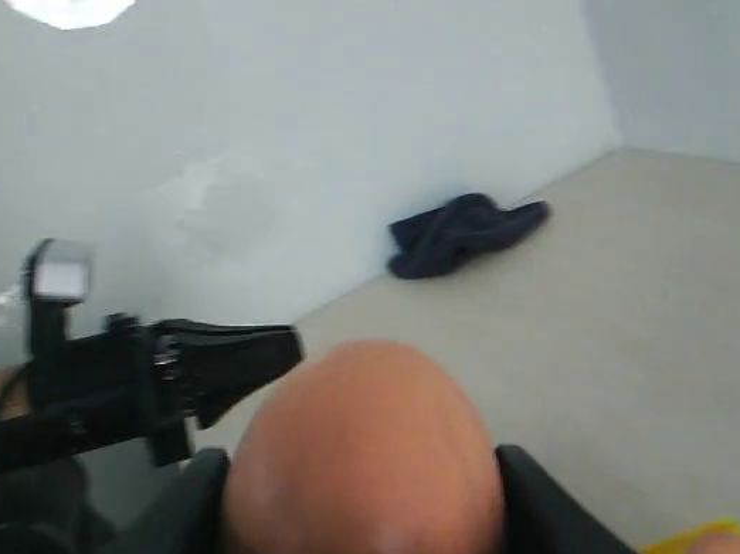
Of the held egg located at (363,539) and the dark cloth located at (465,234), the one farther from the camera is the dark cloth.
